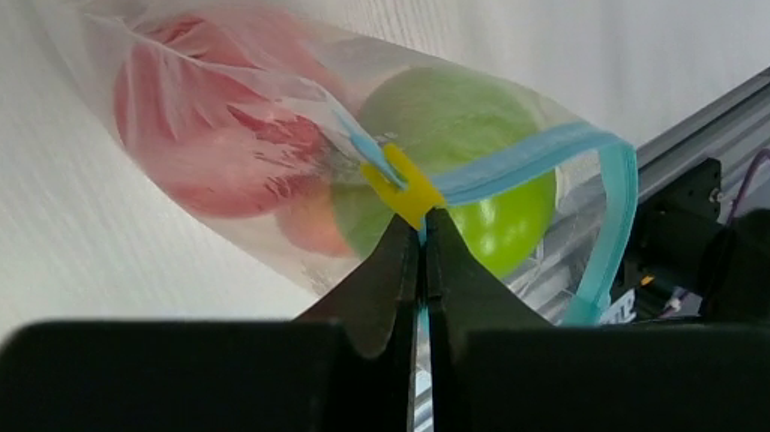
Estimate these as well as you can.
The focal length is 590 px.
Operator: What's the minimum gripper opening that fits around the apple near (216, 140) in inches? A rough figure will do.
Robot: I'd estimate 3 inches.
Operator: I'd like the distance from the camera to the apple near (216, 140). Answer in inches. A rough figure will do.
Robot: It's roughly 8 inches from the lens.
